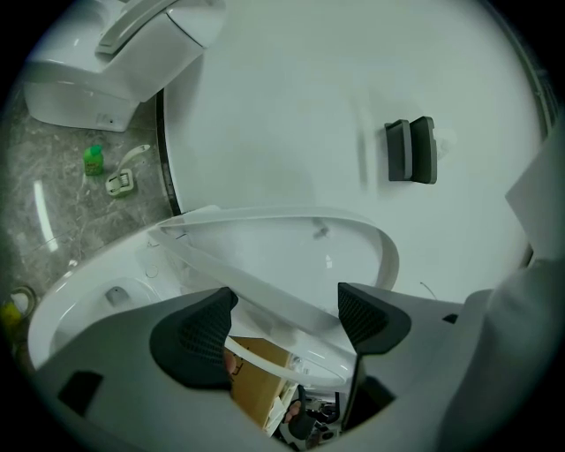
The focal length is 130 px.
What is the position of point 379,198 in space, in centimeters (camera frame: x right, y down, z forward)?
(27.7, -7.7, 33.7)

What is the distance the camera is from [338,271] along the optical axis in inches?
10.79

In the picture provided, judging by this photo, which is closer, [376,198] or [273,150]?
[376,198]

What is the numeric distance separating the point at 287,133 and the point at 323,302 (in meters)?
0.484

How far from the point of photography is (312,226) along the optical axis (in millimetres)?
241

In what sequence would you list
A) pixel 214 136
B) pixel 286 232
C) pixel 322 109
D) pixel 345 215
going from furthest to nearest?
pixel 214 136 > pixel 322 109 > pixel 286 232 > pixel 345 215

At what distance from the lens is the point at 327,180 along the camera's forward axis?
369mm

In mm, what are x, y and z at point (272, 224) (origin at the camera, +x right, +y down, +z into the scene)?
(-21, 0, 247)

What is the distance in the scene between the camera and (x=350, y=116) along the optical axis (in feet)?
0.939

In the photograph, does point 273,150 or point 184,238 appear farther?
point 273,150

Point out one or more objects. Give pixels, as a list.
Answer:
- seat (265, 282)

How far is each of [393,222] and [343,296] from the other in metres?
0.403

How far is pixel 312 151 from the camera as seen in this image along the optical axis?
0.352 meters

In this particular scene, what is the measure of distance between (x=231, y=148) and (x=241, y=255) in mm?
377

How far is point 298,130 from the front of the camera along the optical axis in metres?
0.341

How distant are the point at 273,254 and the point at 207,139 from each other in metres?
0.514

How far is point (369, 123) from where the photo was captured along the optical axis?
0.276m

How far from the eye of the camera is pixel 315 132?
331 mm
